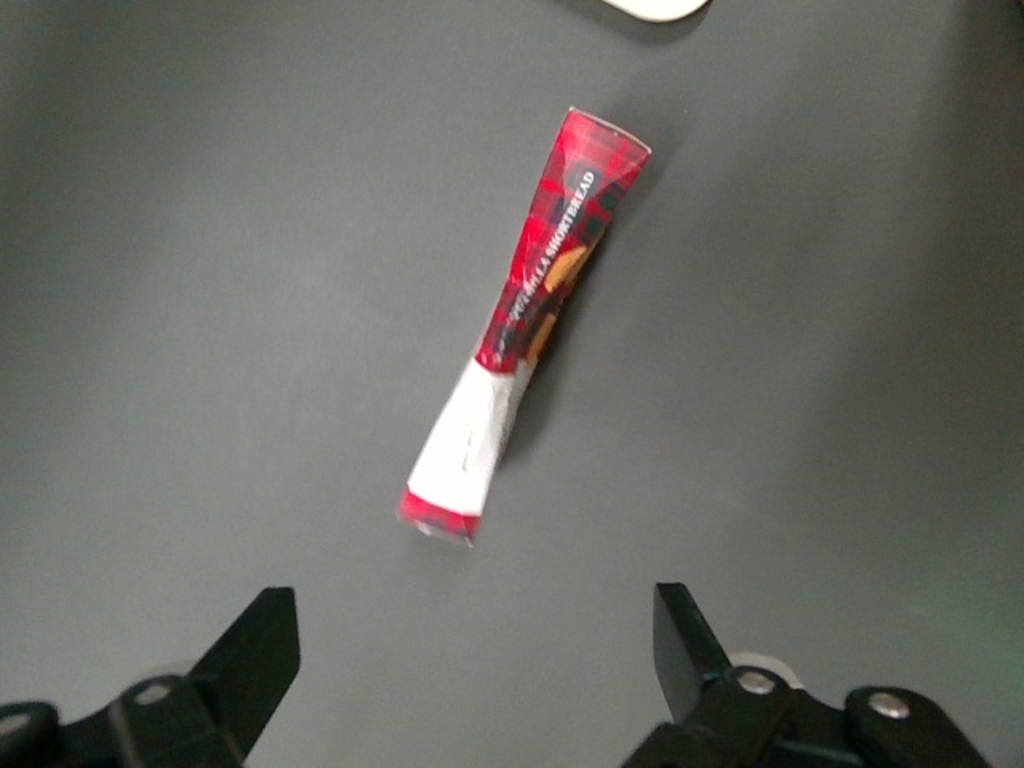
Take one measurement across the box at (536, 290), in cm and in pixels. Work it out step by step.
Physical size ≈ 21.7 cm
Endpoints: (424, 533), (613, 125)
Size in pixels = sqrt((613 - 424)^2 + (533 - 125)^2) = 450 px
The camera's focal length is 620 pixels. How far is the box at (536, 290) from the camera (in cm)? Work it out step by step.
Depth = focal length * physical size / size in pixels = 620 * 21.7 / 450 = 29.9 cm
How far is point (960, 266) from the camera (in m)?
0.36
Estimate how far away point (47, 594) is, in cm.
43.7
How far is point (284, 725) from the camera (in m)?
0.46
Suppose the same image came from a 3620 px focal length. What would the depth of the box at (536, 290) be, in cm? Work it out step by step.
Depth = focal length * physical size / size in pixels = 3620 * 21.7 / 450 = 174.6 cm
